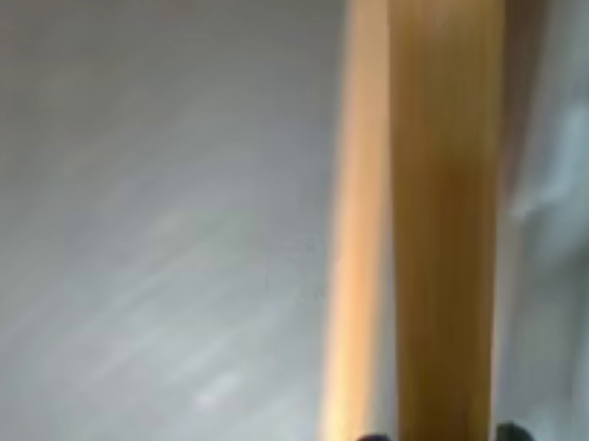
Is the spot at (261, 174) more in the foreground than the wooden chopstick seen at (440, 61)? no
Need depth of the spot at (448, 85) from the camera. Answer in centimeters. 7.3 cm
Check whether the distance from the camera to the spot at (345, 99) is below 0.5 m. yes
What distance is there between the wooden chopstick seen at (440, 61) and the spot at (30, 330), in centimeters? 22.4 cm
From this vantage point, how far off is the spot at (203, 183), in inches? 10.1 in
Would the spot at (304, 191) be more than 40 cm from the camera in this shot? no
